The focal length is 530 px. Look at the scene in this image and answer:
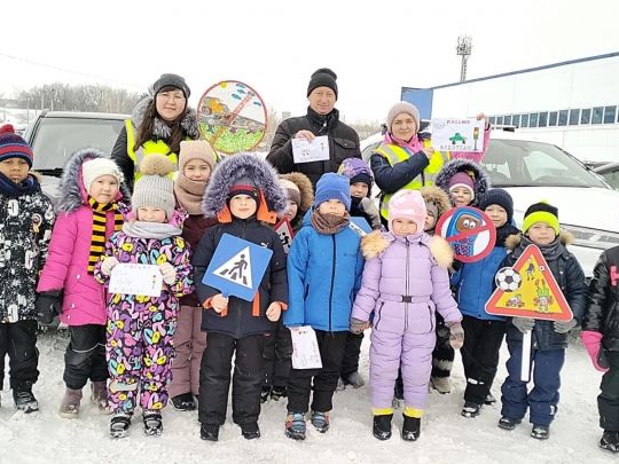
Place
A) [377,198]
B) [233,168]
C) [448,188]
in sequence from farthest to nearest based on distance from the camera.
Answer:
[377,198] > [448,188] > [233,168]

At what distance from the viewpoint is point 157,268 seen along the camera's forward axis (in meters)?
3.01

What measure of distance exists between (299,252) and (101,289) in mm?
1212

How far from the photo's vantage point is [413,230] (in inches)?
127

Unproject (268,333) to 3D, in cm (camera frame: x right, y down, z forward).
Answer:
(-25, 62, 324)

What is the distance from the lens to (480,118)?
4594 millimetres

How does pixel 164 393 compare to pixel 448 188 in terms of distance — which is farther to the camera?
pixel 448 188

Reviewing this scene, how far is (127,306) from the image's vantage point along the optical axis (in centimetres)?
306

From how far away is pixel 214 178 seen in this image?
3142mm

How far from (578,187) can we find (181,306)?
14.1 feet

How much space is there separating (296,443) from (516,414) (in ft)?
4.75

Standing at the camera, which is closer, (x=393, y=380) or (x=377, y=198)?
(x=393, y=380)

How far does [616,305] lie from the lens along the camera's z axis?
3129mm

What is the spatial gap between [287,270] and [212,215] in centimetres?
56

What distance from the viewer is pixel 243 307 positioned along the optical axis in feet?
10.3

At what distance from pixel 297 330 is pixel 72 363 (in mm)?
1378

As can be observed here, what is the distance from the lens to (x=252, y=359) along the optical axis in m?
3.17

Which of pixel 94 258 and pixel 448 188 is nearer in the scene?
pixel 94 258

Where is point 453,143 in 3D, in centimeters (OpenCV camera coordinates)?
(125, -77, 461)

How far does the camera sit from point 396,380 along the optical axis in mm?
3559

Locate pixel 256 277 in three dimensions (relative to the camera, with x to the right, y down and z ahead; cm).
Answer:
(-31, 26, 305)

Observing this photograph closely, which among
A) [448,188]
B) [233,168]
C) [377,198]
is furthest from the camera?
[377,198]

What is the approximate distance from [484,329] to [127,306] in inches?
91.3
